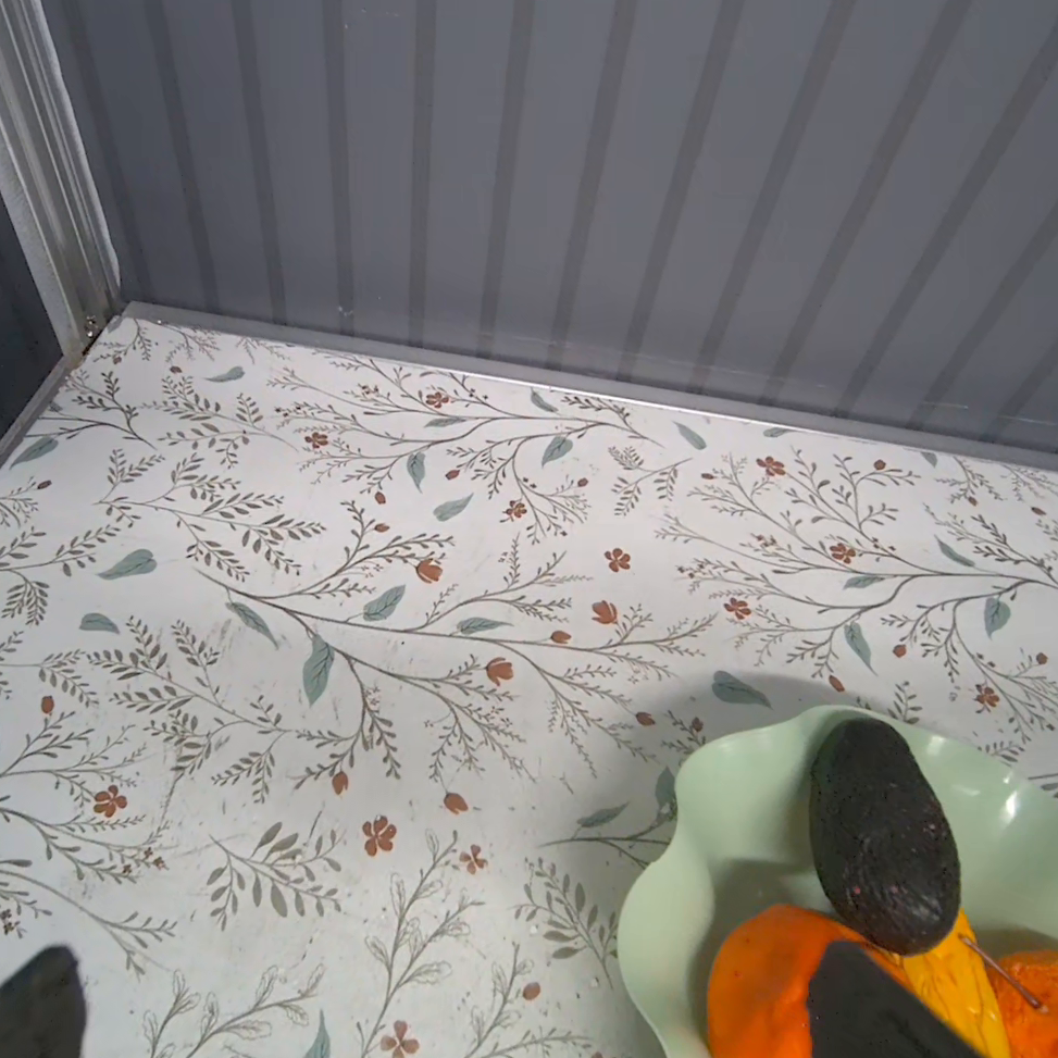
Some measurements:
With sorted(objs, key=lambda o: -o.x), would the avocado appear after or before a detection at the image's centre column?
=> Before
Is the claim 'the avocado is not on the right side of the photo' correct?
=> No
